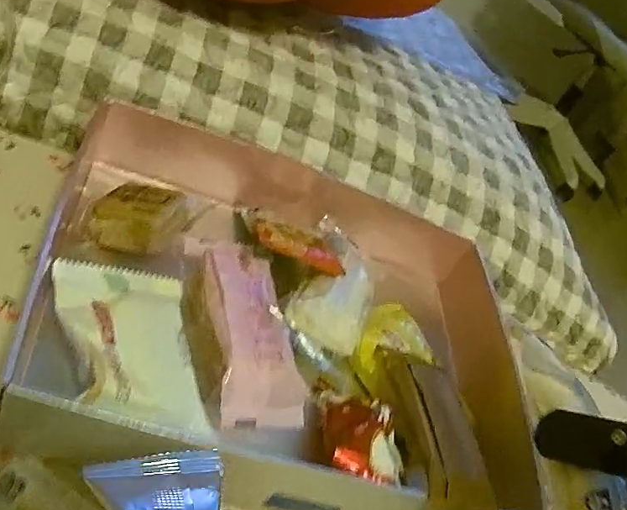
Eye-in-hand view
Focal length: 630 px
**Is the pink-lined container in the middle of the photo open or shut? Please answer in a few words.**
It is open.

**Answer this for the image: the pink snack box at column 464, row 251 closer to the camera than pixel column 595, row 89? True or false?**
True

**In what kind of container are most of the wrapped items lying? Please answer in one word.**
Box

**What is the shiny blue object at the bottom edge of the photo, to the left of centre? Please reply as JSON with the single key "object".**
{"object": "packet"}

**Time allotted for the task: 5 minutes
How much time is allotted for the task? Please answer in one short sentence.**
The time allotted for the task is 5 minutes.

